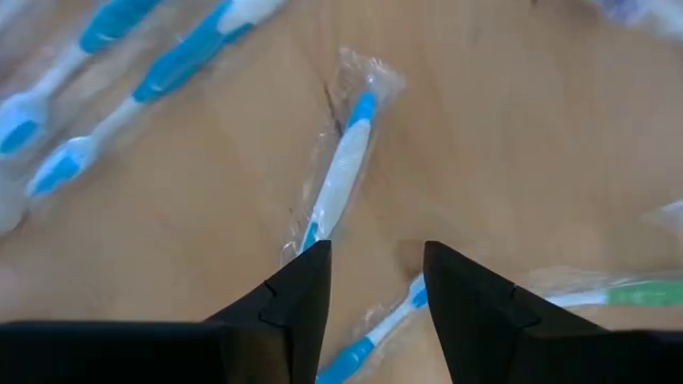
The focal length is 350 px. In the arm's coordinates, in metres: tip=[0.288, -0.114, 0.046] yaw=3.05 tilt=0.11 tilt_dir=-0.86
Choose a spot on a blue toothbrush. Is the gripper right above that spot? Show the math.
Blue toothbrush: pixel (25, 108)
Where the gripper would land: (376, 206)
Gap right in the picture ≈ -0.152 m
Gap up in the picture ≈ 0.045 m
Picture right, in the arm's axes = (cos(yaw), sin(yaw)) = (cos(3.05), sin(3.05)) = (-0.996, 0.091)
Picture up, in the arm's axes = (-sin(yaw), cos(yaw)) = (-0.091, -0.996)
Move = gap right × picture right + gap up × picture up = -0.152 × (-0.996, 0.091) + 0.045 × (-0.091, -0.996) = (0.147, -0.059) m
Target = tip + move = (0.288, -0.114) + (0.147, -0.059) = (0.435, -0.173) m
Length of the move = √(0.147² + (-0.059)²) = 0.158 m
Lined up (within 0.02 m)? 0.158 ≥ 0.02, so no
